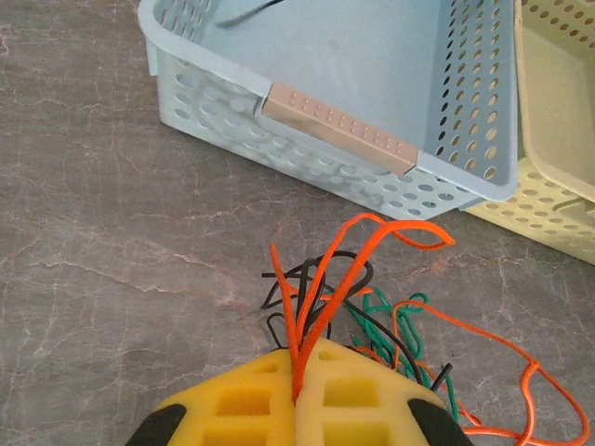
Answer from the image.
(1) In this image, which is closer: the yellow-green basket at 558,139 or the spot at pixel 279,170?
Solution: The spot at pixel 279,170
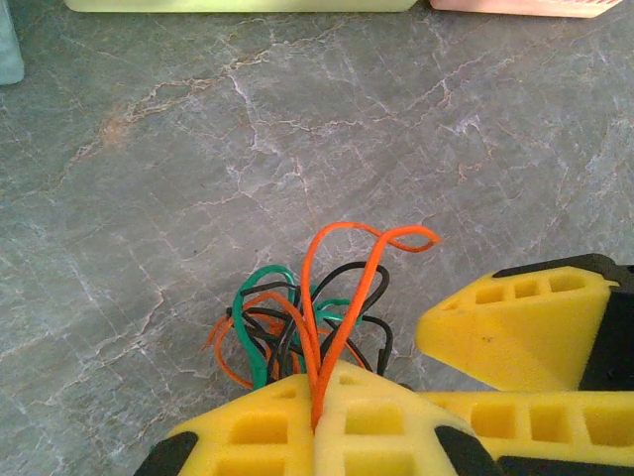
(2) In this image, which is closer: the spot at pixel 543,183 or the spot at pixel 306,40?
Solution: The spot at pixel 306,40
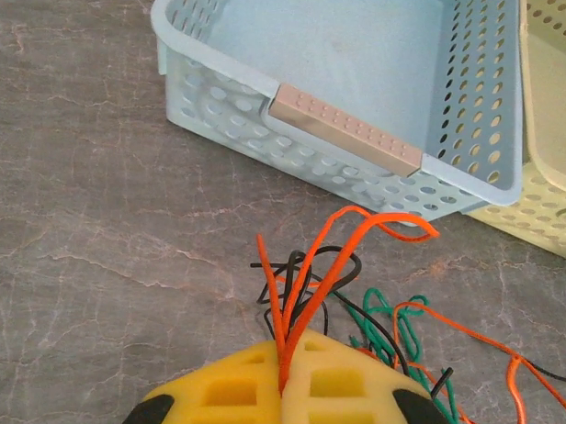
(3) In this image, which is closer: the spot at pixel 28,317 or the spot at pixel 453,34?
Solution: The spot at pixel 28,317
